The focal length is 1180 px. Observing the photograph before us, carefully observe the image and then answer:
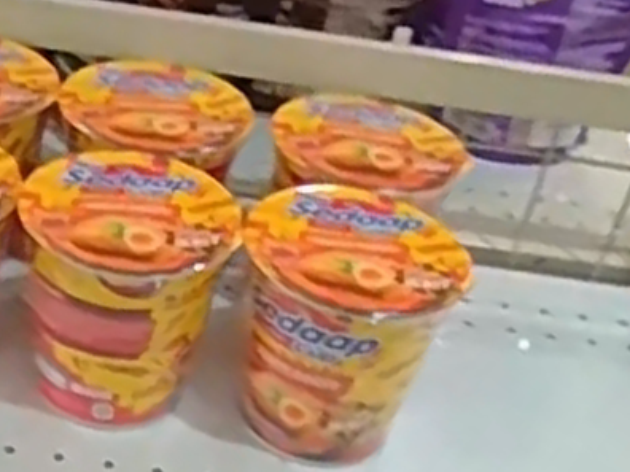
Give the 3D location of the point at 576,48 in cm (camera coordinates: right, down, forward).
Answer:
(17.5, -12.8, 85.3)

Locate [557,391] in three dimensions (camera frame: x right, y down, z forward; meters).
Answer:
(0.137, 0.090, 0.711)

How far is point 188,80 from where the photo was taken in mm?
698

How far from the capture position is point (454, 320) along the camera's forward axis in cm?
73.9

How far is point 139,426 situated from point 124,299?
90 millimetres

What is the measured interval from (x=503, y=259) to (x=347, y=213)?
0.744 ft

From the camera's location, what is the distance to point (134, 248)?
552 mm

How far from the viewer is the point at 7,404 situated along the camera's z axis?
59.5cm

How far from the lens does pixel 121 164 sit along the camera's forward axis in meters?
0.610

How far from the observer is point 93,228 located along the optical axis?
55.9cm

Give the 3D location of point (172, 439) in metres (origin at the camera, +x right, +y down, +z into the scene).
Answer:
(-0.074, 0.105, 0.605)

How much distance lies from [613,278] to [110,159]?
1.225 feet

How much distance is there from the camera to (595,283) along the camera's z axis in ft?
2.647

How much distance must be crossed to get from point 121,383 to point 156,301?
0.056 meters

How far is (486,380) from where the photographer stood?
70.2 centimetres

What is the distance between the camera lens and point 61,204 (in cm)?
56.9

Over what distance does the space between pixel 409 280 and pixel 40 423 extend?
199mm
